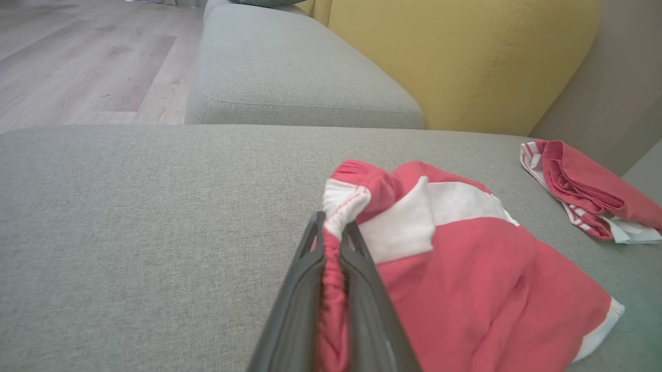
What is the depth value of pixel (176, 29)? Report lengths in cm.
195.5 centimetres or so.

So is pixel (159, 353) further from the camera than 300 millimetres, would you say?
nope

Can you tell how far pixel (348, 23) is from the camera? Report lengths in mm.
Depth: 1119 millimetres.

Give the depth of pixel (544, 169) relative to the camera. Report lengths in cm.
34.6 centimetres from the camera.

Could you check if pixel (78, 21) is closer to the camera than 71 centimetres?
nope

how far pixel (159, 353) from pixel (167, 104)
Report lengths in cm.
They're about 120.6 centimetres apart.

